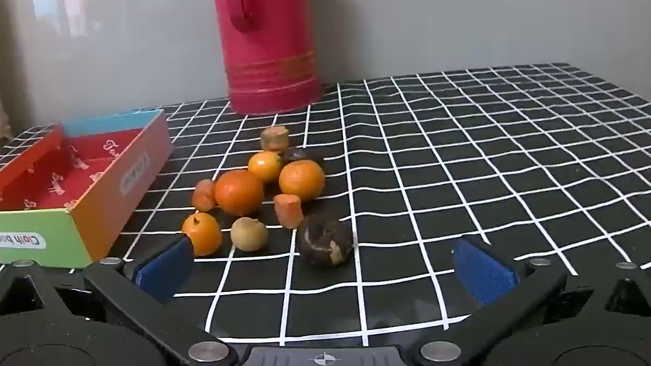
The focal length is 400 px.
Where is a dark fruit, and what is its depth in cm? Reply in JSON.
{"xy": [326, 243], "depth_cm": 25.1}
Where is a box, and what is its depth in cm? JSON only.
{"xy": [26, 219], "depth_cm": 24.3}
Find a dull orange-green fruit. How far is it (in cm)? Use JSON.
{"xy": [199, 226], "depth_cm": 26.8}
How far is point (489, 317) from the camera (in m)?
0.064
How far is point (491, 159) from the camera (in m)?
0.366
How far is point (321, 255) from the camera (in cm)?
24.7
